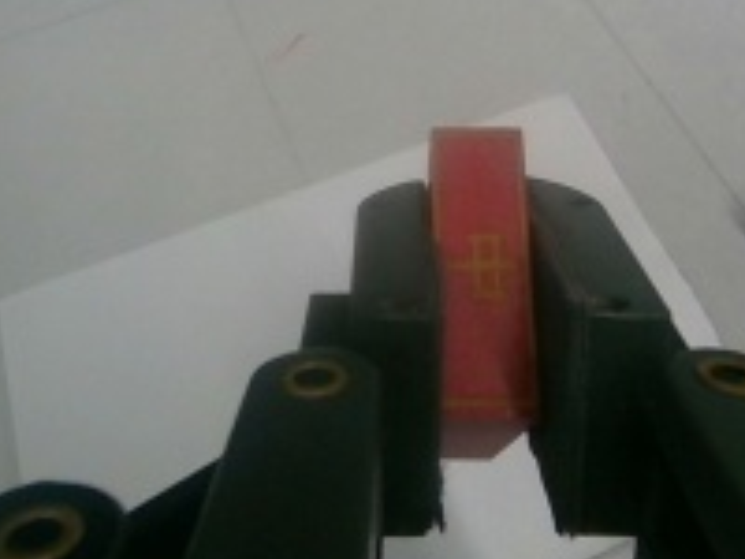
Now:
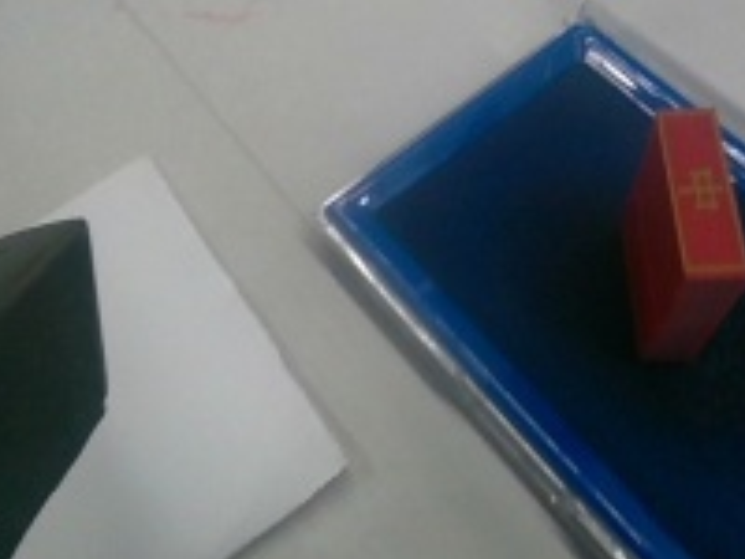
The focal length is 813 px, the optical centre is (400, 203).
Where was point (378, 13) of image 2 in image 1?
out of view
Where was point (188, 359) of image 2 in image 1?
hidden
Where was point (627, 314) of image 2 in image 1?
out of view
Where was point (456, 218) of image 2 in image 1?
out of view
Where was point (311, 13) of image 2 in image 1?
out of view
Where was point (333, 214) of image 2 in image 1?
out of view
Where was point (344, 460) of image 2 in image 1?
out of view
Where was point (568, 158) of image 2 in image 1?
out of view
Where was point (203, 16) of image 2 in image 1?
out of view
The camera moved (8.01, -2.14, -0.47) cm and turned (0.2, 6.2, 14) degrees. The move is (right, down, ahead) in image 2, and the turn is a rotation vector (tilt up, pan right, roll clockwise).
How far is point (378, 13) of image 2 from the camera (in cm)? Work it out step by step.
Same point in image 1: out of view, so can't triangulate
Depth: about 23.5 cm
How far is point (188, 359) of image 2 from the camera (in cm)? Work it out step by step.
Same point in image 1: hidden, so can't triangulate
Depth: about 18.6 cm
